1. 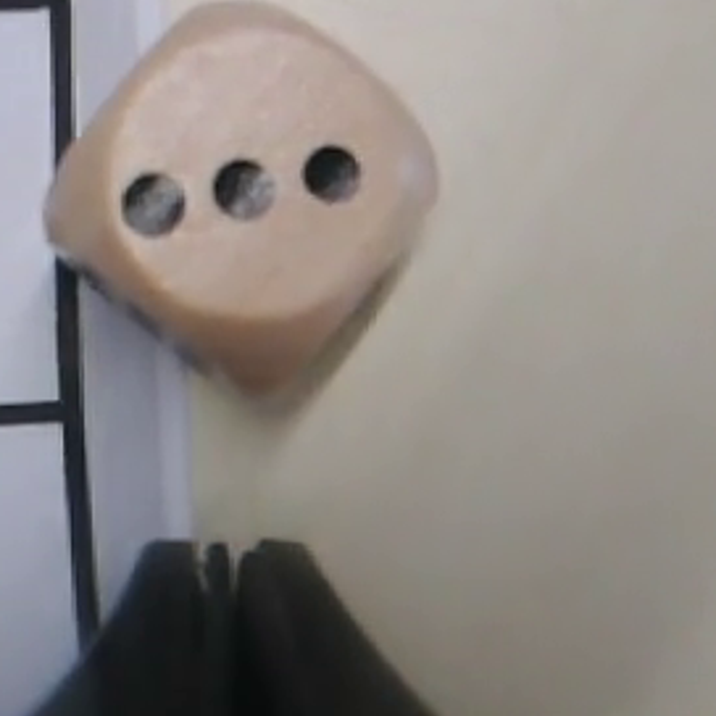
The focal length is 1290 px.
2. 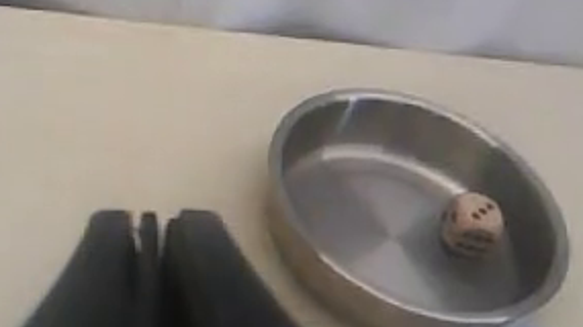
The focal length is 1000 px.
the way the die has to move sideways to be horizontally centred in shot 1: right.
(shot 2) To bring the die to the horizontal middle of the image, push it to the left.
